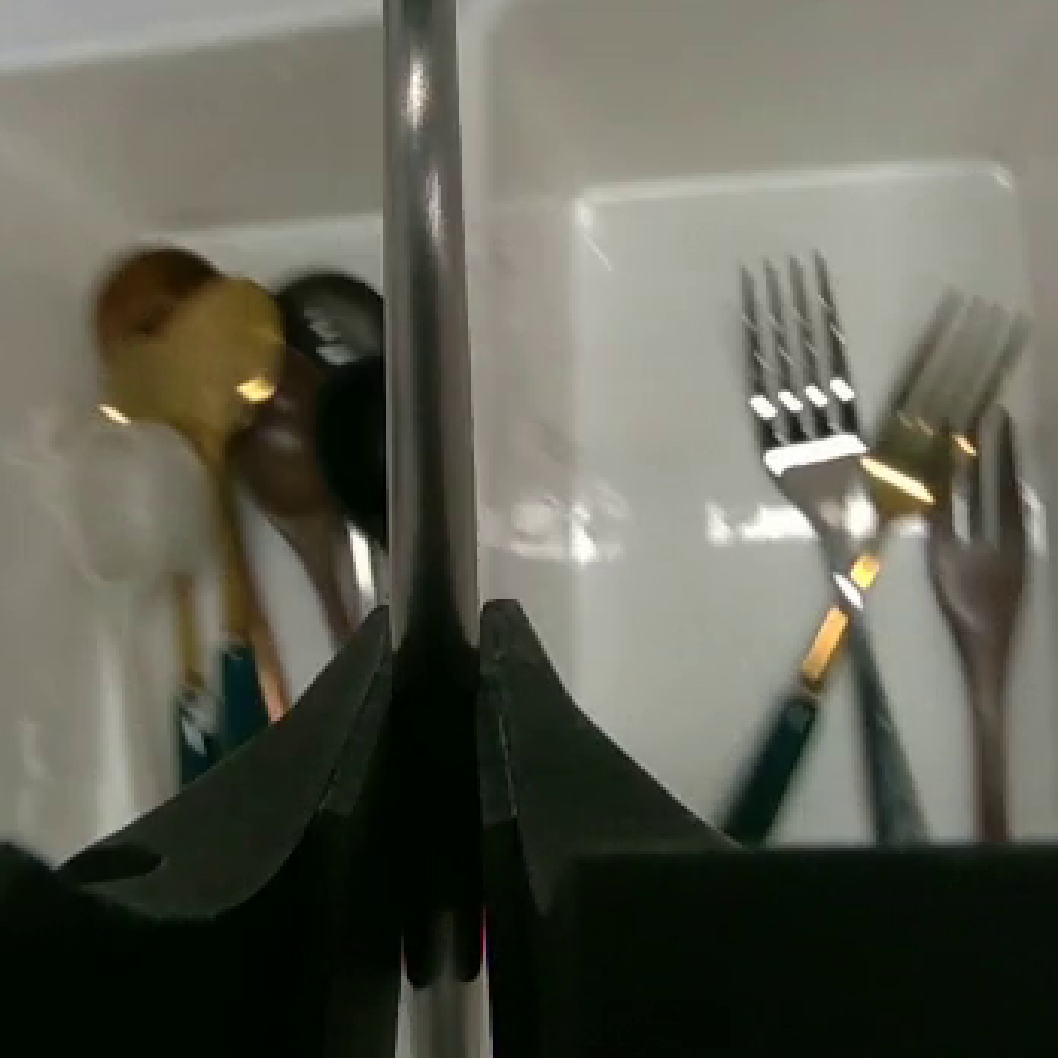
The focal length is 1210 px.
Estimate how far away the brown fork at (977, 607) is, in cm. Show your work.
Real size ≈ 8.4 cm
Endpoints: (977, 451), (977, 795)
Size in pixels = 795 − 451 = 344 px
Depth = focal length × real size ÷ size in pixels = 1210 × 8.4 ÷ 344 = 29.5 cm
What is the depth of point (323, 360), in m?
0.322
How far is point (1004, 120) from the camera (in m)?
0.297
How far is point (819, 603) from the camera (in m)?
0.309
